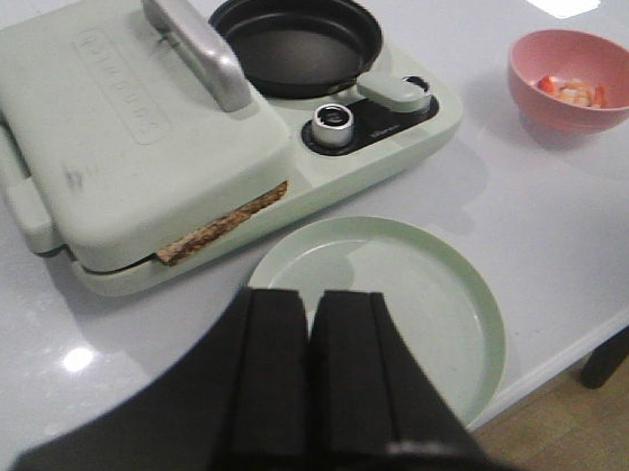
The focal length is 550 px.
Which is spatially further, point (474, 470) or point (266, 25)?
point (266, 25)

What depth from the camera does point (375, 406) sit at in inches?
3.19

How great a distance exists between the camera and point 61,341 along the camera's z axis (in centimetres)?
39.7

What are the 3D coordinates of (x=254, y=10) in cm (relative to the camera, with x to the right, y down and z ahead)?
(-6.1, -23.0, 55.4)

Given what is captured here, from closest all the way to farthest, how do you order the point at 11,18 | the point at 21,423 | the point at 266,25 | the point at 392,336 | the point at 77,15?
the point at 392,336 < the point at 21,423 < the point at 77,15 < the point at 266,25 < the point at 11,18

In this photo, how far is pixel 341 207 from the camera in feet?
1.573

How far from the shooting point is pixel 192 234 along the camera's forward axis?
0.368 metres

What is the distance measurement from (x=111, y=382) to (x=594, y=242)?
1.299ft

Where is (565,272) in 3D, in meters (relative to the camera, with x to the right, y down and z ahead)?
(0.203, 0.030, 0.452)

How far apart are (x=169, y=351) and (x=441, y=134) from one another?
27.9 cm

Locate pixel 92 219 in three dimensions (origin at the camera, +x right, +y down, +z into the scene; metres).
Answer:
(-0.136, -0.010, 0.340)

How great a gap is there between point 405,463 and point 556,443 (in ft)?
4.146

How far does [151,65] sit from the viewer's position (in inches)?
16.25

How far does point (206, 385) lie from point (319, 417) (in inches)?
0.67

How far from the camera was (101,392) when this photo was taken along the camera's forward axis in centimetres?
37.6

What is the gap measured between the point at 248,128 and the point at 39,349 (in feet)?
0.696

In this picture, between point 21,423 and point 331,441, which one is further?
point 21,423

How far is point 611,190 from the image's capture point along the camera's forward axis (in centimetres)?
51.0

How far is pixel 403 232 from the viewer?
44.6cm

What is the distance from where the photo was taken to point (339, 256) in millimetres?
441

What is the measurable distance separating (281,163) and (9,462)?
0.252 m

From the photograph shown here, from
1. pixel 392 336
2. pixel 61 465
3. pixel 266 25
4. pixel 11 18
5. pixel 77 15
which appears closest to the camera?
pixel 61 465

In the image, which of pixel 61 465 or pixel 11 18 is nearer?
pixel 61 465
